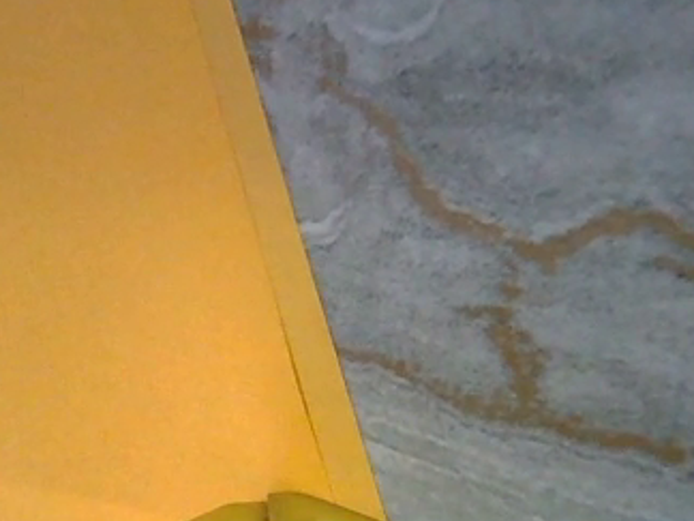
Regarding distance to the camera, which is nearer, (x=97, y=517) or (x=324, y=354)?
(x=324, y=354)

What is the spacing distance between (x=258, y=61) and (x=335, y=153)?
0.035 ft

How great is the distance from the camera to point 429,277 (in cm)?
6.8

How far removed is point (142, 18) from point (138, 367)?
0.039 m

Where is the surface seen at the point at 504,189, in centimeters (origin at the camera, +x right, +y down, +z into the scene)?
(1.1, -0.5, 6.1)

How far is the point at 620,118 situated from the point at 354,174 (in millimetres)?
23

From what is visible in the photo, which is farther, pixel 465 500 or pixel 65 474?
pixel 65 474

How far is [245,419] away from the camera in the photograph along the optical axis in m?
0.088

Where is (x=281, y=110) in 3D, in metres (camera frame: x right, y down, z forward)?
(-0.006, -0.013, 0.071)

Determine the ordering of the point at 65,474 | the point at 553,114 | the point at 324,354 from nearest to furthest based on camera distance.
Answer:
the point at 553,114
the point at 324,354
the point at 65,474

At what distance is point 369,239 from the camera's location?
7.1 centimetres

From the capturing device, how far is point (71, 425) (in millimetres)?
102

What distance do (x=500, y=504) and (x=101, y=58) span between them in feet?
0.179

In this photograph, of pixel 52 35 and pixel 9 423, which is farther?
pixel 9 423

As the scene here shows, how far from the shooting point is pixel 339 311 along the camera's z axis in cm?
7.6

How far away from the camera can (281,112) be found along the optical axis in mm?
72

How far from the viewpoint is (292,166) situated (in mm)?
73

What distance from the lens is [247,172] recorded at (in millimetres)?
76

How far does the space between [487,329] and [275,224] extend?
2.2 cm

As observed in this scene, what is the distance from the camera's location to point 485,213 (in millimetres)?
62

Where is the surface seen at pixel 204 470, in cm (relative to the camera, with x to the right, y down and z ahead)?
(-1.6, 2.4, 9.4)

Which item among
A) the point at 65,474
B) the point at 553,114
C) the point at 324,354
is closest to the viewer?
the point at 553,114
